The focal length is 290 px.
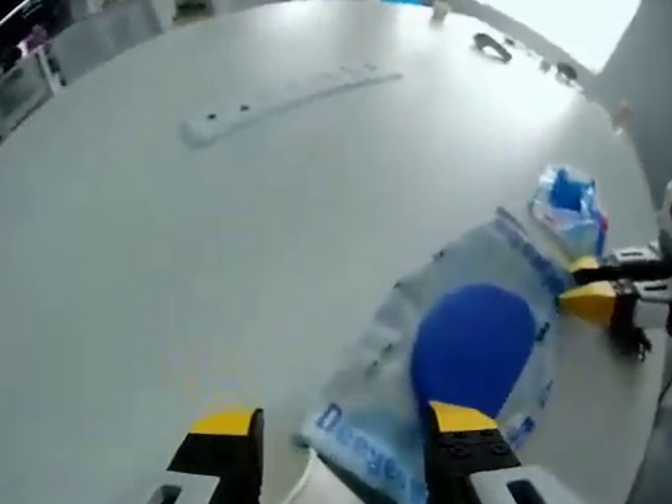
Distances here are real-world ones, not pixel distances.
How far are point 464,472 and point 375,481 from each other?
0.057 metres

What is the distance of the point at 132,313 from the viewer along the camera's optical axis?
14.5cm

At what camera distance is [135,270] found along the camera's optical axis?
0.160 metres

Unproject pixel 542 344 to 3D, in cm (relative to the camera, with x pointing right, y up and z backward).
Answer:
(15.0, -6.1, -15.9)

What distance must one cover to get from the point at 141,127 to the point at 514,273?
38.0 cm

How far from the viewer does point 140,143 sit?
0.225 m

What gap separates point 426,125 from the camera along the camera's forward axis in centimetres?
27.8

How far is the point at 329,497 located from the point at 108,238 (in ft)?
0.734

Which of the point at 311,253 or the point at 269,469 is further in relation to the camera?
the point at 311,253

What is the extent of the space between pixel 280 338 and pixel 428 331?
0.083 meters

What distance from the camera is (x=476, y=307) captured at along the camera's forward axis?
0.161 meters

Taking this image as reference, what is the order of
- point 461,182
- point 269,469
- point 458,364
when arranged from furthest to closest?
point 461,182 > point 458,364 > point 269,469

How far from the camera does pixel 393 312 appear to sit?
0.150 m

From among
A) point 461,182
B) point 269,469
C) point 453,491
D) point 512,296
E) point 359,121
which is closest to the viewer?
point 453,491

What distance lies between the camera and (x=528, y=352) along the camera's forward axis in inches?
5.97

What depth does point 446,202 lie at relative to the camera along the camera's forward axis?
0.725 ft

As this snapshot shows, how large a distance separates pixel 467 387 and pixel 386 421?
0.051m

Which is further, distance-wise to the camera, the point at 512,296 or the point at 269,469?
the point at 512,296

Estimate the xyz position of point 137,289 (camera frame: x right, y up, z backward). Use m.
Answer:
(-0.130, -0.021, -0.154)

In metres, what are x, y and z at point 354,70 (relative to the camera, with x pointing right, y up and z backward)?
(0.024, 0.248, -0.331)

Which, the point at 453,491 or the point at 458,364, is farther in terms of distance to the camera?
the point at 458,364

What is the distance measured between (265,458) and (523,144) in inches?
17.10

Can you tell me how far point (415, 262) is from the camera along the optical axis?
18.7 centimetres
